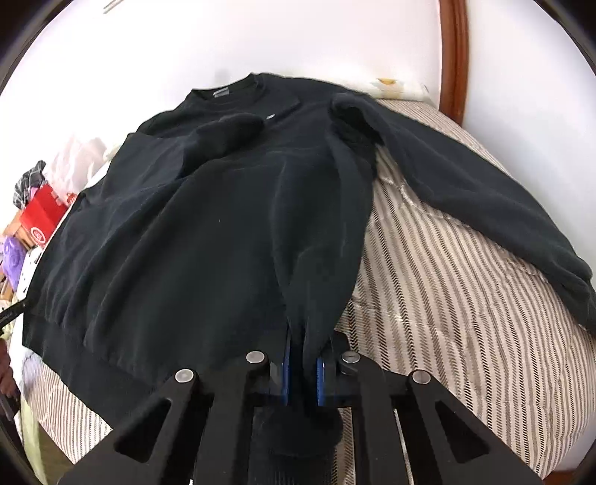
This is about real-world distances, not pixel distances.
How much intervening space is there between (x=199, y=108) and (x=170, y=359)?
1.689ft

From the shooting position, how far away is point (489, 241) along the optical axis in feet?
0.486

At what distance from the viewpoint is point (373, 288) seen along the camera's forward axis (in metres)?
0.138

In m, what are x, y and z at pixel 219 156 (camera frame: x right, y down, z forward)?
(-0.098, -0.115, 0.245)

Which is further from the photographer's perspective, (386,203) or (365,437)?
(386,203)

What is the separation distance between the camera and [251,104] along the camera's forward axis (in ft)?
1.311

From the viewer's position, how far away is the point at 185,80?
16.29 inches

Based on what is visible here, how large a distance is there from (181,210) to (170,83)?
1.728 ft

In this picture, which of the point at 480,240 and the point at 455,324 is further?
the point at 480,240

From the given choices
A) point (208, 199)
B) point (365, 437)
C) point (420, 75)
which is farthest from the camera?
point (420, 75)

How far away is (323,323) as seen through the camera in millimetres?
102

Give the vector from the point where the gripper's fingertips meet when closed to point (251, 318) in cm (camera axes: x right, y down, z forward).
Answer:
(-3.2, 0.2, 0.6)

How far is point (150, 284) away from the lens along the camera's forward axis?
0.519 feet

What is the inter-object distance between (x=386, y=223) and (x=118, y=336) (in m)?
0.239

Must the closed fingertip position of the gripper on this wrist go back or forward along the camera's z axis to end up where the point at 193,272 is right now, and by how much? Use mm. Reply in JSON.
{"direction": "forward", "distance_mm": 32}

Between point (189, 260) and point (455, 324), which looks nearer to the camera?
point (455, 324)

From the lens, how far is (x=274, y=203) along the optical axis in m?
0.177

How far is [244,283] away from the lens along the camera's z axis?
0.490 feet

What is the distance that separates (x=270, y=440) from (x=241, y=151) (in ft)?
0.942

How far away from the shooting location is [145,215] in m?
0.200

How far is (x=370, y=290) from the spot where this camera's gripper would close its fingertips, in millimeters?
44

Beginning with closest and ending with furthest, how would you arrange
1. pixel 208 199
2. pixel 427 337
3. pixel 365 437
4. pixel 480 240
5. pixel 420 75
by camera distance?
pixel 365 437 < pixel 427 337 < pixel 480 240 < pixel 208 199 < pixel 420 75

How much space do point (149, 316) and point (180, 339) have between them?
0.111 ft

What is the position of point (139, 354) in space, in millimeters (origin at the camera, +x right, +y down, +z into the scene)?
(-121, 74, 129)

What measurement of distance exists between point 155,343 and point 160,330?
0.035 ft

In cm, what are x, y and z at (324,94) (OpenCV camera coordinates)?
(4.3, -31.9, 38.6)

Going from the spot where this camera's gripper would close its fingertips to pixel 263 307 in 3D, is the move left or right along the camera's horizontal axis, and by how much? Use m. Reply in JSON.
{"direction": "left", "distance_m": 0.025}
